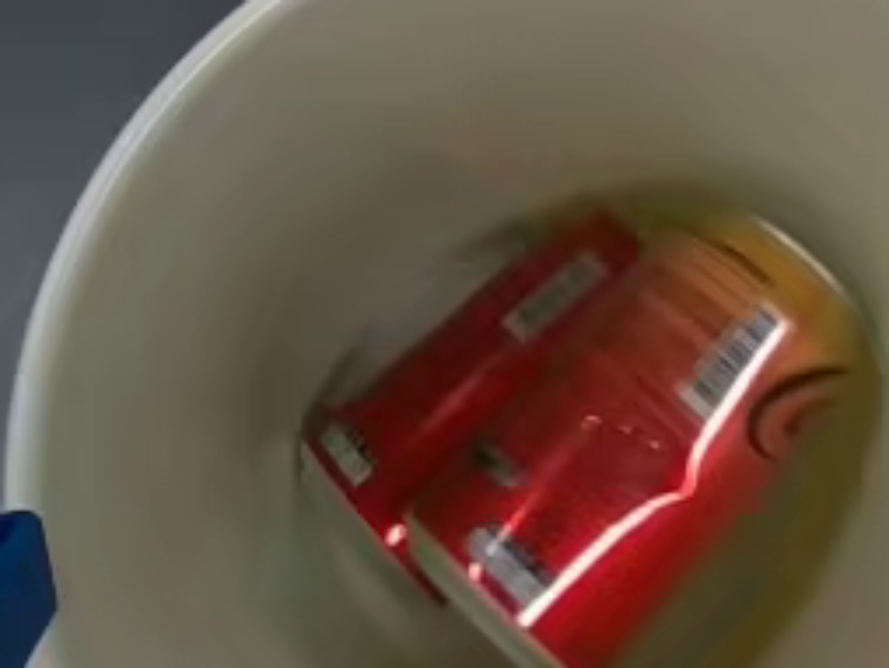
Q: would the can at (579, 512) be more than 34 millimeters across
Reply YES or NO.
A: YES
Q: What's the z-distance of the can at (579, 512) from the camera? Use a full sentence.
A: Relative to the camera, the can at (579, 512) sits at a depth of 331 millimeters.
